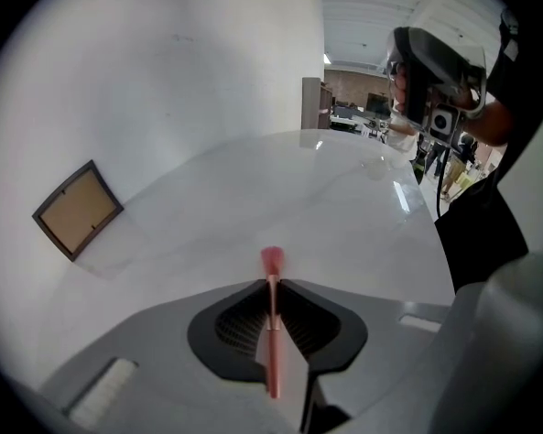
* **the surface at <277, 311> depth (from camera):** 0.098 m
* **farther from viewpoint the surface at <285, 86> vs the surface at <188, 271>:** the surface at <285, 86>
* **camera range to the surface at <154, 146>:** 0.245 m
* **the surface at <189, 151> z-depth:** 0.331 m
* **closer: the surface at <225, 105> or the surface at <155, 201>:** the surface at <155, 201>
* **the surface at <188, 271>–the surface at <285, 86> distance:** 0.932 m
